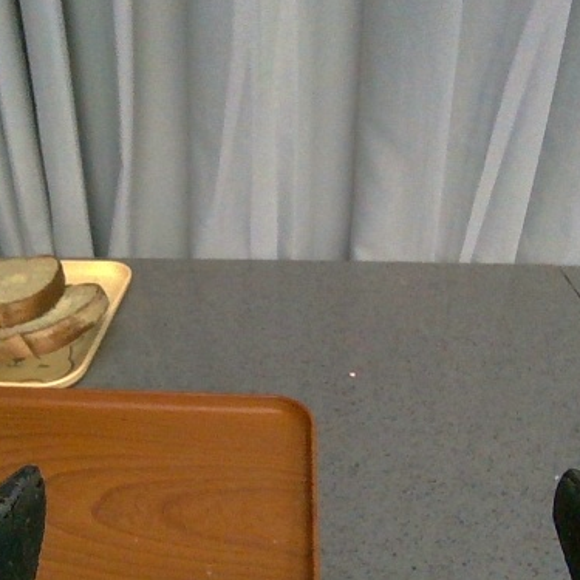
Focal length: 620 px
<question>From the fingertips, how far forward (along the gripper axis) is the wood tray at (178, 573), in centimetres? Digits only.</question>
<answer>17.4</answer>
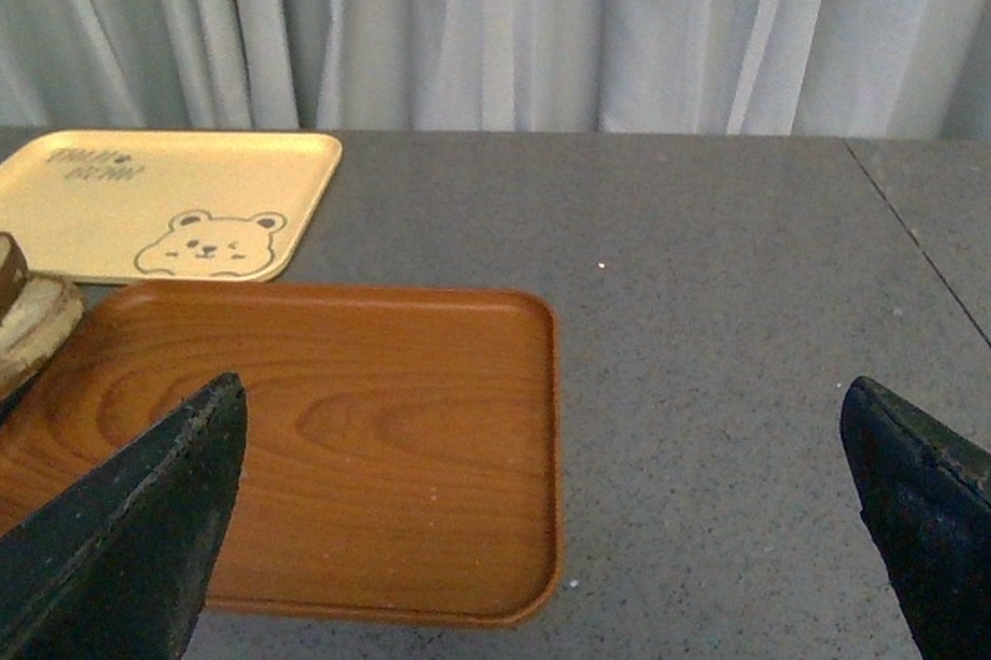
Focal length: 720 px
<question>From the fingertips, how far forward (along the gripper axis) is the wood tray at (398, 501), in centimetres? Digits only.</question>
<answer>17.1</answer>
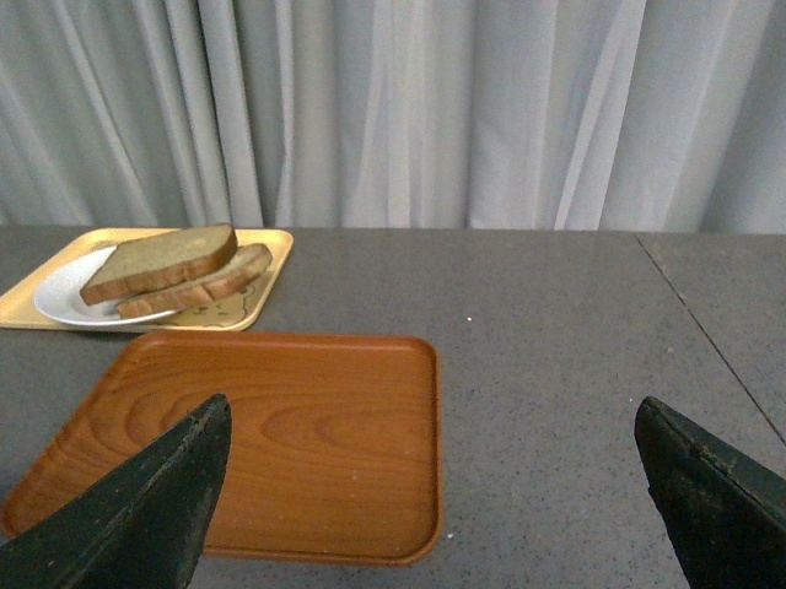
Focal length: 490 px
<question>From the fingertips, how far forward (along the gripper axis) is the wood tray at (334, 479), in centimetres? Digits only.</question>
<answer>17.3</answer>
